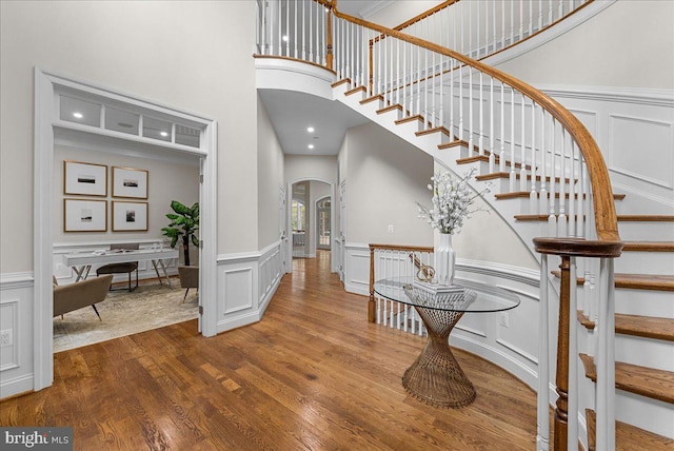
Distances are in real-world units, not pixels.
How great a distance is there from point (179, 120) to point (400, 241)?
3440 millimetres

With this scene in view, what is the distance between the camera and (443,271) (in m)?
2.12

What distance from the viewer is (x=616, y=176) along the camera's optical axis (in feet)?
7.92

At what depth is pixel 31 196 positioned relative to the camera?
2.03 meters

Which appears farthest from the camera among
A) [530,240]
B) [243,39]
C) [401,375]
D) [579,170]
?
[243,39]

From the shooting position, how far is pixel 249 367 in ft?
7.82

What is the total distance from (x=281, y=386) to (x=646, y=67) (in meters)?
3.95

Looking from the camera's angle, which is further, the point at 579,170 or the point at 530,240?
the point at 530,240

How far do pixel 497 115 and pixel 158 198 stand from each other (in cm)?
652

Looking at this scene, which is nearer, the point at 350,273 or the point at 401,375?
the point at 401,375

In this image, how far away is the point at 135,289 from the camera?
5.10 metres

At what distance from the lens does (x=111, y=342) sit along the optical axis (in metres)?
2.85

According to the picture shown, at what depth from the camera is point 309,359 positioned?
251 cm

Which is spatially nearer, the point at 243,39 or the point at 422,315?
the point at 422,315

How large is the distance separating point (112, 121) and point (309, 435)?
5.01 m

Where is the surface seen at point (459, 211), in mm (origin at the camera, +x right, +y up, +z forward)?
(960, 111, 2143)

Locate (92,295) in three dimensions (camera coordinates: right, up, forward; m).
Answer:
(-2.85, -0.81, 3.19)

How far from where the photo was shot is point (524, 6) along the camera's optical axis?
11.0ft

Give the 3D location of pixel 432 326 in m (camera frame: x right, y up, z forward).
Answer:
(0.73, -0.77, 2.10)

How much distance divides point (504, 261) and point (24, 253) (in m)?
3.80

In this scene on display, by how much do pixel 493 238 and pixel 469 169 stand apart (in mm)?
685

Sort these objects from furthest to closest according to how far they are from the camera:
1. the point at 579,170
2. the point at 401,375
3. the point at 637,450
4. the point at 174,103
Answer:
the point at 174,103 → the point at 401,375 → the point at 579,170 → the point at 637,450

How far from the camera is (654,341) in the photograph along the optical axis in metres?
1.24
